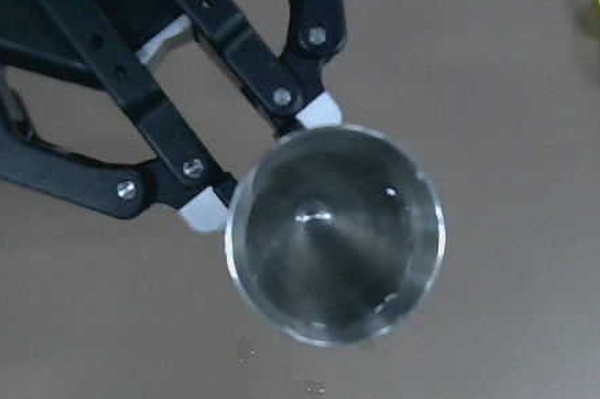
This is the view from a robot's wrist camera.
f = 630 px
Would you mind estimating how wide the metal jigger @ x=334, y=234 is?
[A] 2.7 centimetres [B] 1.0 centimetres [C] 1.7 centimetres [D] 4.5 centimetres
D
How far into the scene is the metal jigger @ x=334, y=234, counting from the camera?
[A] 4.3 centimetres [B] 10.4 centimetres [C] 16.2 centimetres [D] 6.6 centimetres
C
